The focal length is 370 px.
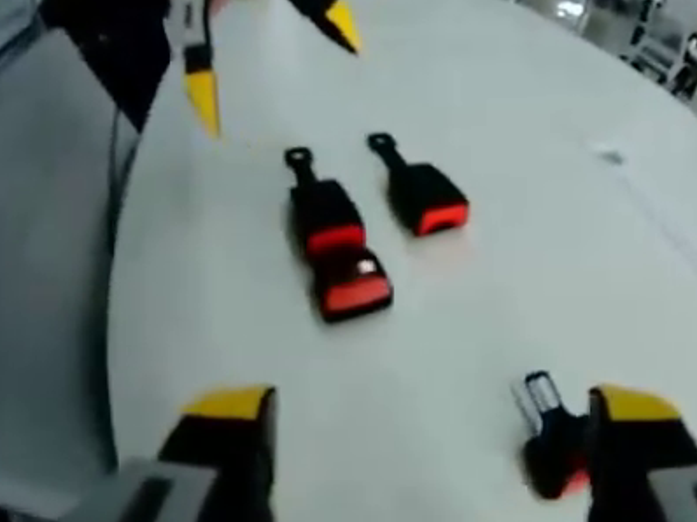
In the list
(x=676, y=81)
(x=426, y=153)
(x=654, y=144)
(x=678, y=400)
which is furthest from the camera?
(x=676, y=81)

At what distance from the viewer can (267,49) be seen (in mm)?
599

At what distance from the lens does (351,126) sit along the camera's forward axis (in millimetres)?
424

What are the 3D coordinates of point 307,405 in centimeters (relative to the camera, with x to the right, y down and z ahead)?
(-2.9, 9.2, 22.5)

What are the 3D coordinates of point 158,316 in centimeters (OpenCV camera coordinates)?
(-14.9, 4.4, 26.0)

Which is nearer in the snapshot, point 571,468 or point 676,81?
point 571,468

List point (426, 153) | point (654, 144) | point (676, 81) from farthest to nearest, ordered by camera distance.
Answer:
point (676, 81), point (654, 144), point (426, 153)

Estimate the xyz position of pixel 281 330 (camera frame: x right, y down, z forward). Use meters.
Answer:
(-0.049, 0.049, 0.259)

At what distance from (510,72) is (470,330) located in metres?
0.55

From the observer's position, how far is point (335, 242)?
10.86 inches

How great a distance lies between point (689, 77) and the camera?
1.62m

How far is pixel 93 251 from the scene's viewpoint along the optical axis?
29.3 cm

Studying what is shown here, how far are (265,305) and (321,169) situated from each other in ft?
0.54

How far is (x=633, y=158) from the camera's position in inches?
16.68

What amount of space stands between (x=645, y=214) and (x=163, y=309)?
1.711ft

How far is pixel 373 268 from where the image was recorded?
256mm

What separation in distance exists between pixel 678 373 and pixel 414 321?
247 mm

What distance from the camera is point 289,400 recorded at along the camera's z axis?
227 mm

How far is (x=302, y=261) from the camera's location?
29.7 cm

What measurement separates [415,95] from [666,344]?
445 mm

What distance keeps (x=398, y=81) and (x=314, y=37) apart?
265mm

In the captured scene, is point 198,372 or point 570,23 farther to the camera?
point 570,23

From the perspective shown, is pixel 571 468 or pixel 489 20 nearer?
pixel 571 468
